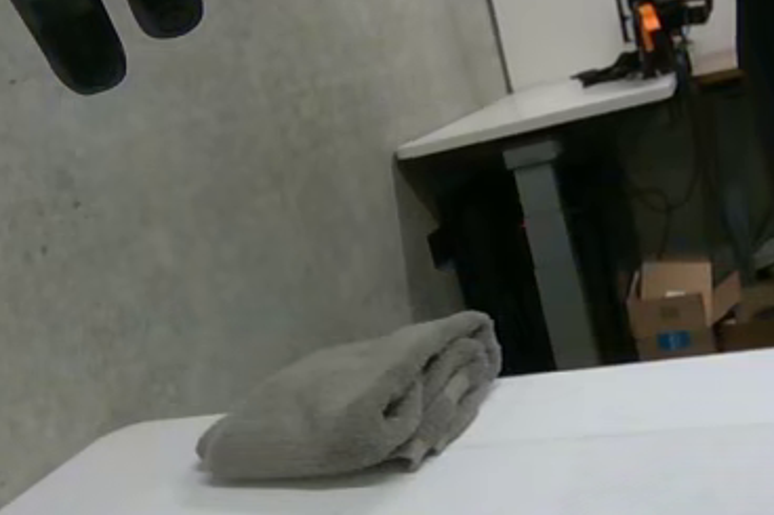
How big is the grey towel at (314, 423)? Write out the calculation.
True span: about 25.7 cm
Opposite edges: (199, 455), (497, 373)
Span in pixels = sqrt((497 - 199)^2 + (455 - 373)^2) = 309 px
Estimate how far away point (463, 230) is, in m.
2.02
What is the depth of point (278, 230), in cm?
130.5
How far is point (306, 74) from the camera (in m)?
1.47
